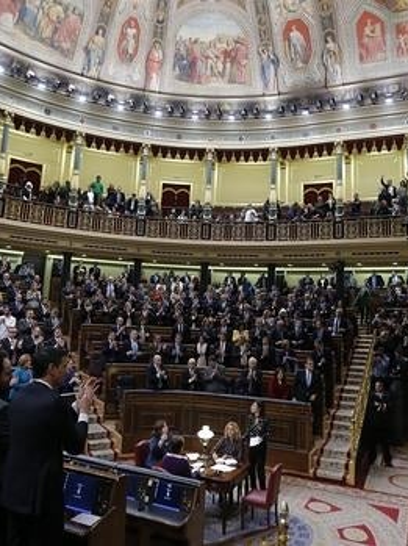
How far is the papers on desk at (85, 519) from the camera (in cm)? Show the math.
Edges: (73, 516), (97, 522)
Physical size ≈ 16.0 cm
Size in the image = √((97 - 73)² + (522 - 516)²) = 25 px
Focal length ≈ 490 px
Distance = focal length × physical size / size in the image = 490 × 16.0 / 25 = 313.6 cm
